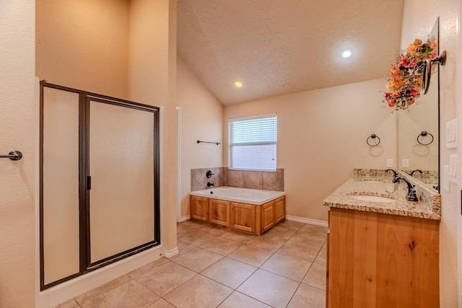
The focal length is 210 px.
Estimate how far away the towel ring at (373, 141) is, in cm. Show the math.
Opposite edges: (365, 140), (380, 140)
Real size ≈ 22.3 cm
Apparent size = 380 - 365 = 15 px
Distance from the camera = focal length × real size / apparent size = 210 × 22.3 / 15 = 312.2 cm
